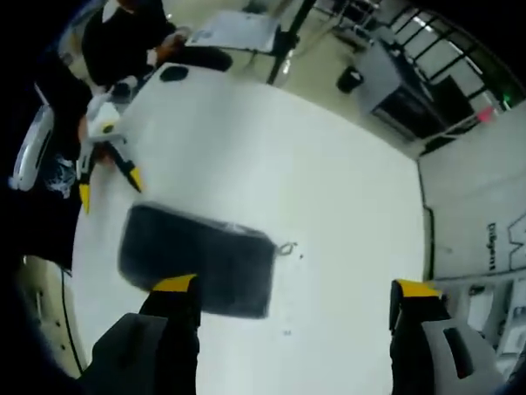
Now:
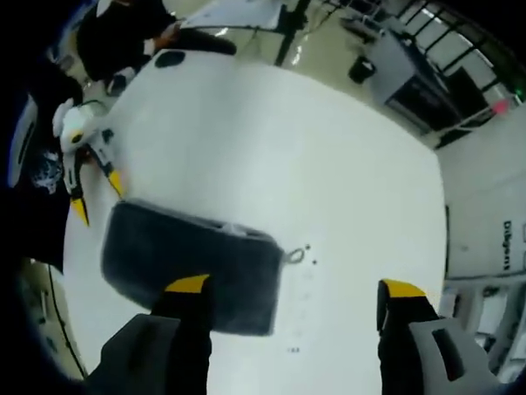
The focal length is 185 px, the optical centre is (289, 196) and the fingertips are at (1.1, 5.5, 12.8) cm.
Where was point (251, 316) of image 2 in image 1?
[248, 300]
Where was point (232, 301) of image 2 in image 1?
[232, 287]
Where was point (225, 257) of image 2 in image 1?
[226, 251]
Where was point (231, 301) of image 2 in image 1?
[231, 287]
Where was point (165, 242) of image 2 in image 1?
[175, 238]
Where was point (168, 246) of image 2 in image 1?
[177, 241]
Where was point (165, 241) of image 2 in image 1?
[174, 238]
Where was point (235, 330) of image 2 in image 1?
[234, 313]
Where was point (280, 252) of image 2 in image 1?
[273, 246]
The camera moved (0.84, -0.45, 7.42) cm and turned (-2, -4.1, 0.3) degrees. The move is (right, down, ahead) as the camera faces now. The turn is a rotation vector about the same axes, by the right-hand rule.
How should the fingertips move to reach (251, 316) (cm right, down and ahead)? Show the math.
Same point in image 1: (248, 300)
Lens distortion: too large to triangulate
Depth ≈ 26.7 cm
Right of the camera ≈ -6.7 cm
Down from the camera ≈ 20.7 cm
From the fingertips = (right, down, depth) − fingertips = (-6.7, 20.7, 26.7) − (1.1, 5.5, 12.8) = (-7.8, 15.2, 13.9) cm
Would the fingertips close on that exact spot? no
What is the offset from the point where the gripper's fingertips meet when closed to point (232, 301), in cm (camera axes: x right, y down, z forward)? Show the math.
Same point in image 1: (232, 287)
Lens distortion: too large to triangulate
Depth ≈ 26.4 cm
Right of the camera ≈ -9.6 cm
Down from the camera ≈ 17.6 cm
From the fingertips = (right, down, depth) − fingertips = (-9.6, 17.6, 26.4) − (1.1, 5.5, 12.8) = (-10.7, 12.1, 13.6) cm
Would the fingertips close on that exact spot? no
